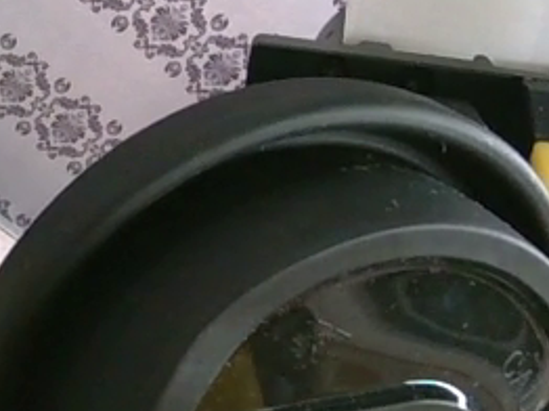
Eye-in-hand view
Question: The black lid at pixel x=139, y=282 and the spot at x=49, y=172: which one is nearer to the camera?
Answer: The black lid at pixel x=139, y=282.

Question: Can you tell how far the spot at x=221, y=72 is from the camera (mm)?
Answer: 697 mm.

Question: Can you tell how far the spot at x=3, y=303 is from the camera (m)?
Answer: 0.083 m.

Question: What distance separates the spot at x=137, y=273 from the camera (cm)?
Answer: 8.5 cm.

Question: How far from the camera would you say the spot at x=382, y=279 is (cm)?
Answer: 9.6 cm.

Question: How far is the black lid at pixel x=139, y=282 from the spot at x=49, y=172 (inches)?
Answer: 26.7 in.

